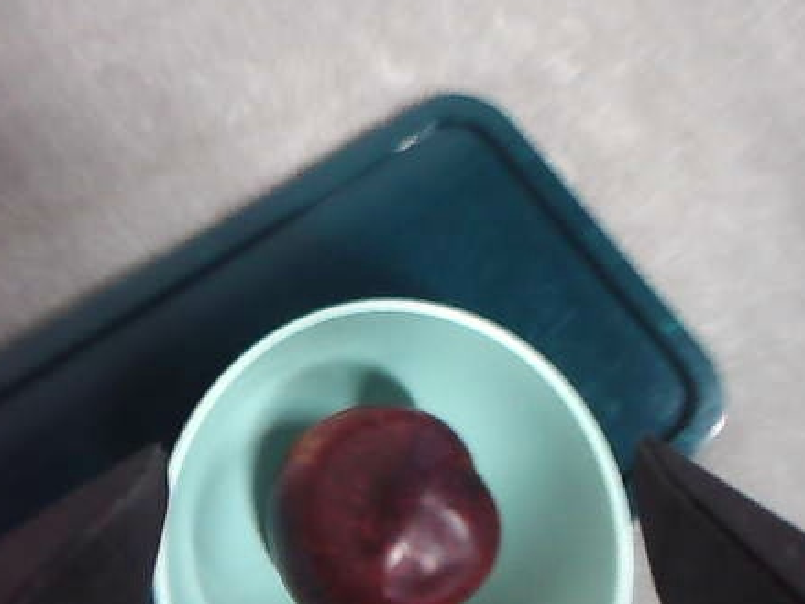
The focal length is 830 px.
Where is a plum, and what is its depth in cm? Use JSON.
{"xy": [385, 522], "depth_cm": 21.1}
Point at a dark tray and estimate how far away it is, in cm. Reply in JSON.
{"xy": [501, 230], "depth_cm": 31.1}
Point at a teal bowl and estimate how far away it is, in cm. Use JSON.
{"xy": [574, 560], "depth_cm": 23.2}
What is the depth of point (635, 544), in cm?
28.3
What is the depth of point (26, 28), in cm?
29.5
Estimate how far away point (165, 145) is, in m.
0.292
